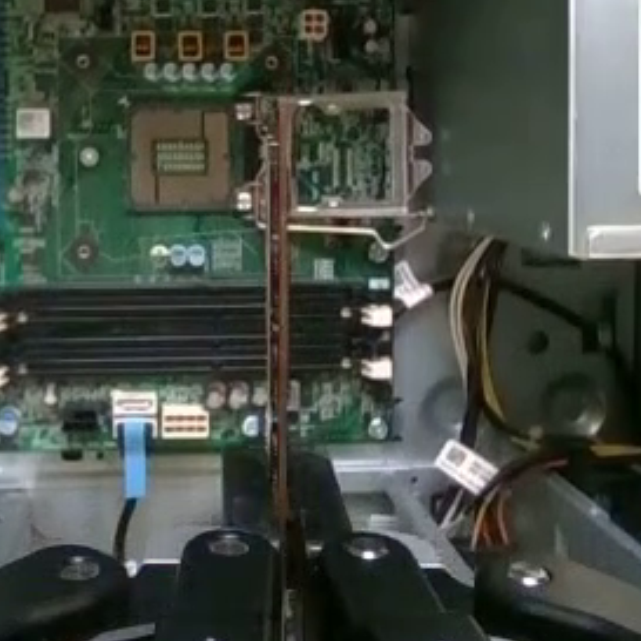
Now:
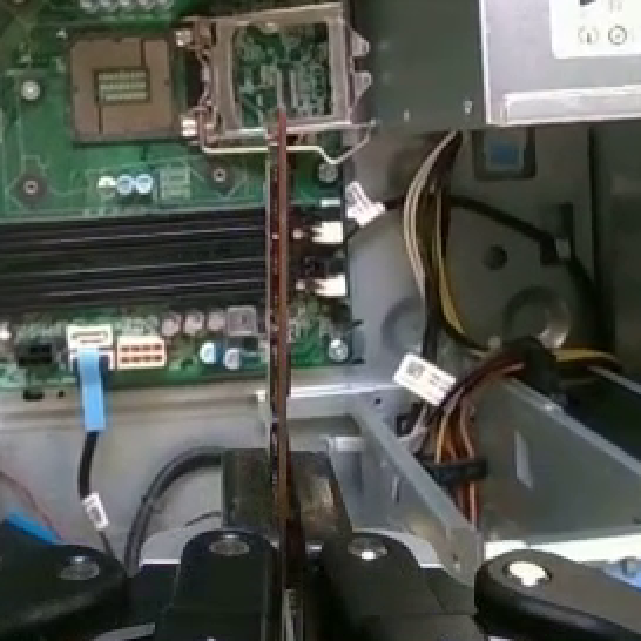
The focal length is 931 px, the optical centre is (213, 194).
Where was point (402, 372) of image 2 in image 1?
[443, 457]
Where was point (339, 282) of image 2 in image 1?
[385, 365]
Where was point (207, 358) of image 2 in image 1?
[249, 431]
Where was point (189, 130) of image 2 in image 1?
[243, 204]
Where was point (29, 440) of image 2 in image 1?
[65, 498]
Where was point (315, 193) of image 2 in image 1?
[365, 272]
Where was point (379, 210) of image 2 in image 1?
[426, 292]
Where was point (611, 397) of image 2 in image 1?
out of view
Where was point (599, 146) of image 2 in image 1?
out of view
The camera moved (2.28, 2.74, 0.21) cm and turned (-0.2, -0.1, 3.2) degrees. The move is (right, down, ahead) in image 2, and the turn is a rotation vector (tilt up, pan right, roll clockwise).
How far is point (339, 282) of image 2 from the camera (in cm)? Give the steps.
In image 1: (385, 365)
Lens distortion: small
Corrected for the turn = (385, 365) rotated by (0.2, 0.1, -3.2) degrees = (396, 352)
Disparity in y = 352 − 282 = 70 px
Pixels from centre = 352 − 194 = 158 px
Depth = (focal length × move down − pixels from centre × move ahead) / disparity = (931 × 2.74 − 158 × 0.21) / 70 = (2550.94 − 33.18) / 70 = 2517.76 / 70 = 36.0 cm
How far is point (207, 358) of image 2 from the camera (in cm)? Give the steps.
In image 1: (249, 431)
Lens distortion: small
Corrected for the turn = (249, 431) rotated by (0.2, 0.1, -3.2) degrees = (264, 425)
Disparity in y = 425 − 358 = 67 px
Pixels from centre = 425 − 194 = 231 px
Depth = (focal length × move down − pixels from centre × move ahead) / disparity = (931 × 2.74 − 231 × 0.21) / 67 = (2550.94 − 48.51) / 67 = 2502.43 / 67 = 37.3 cm
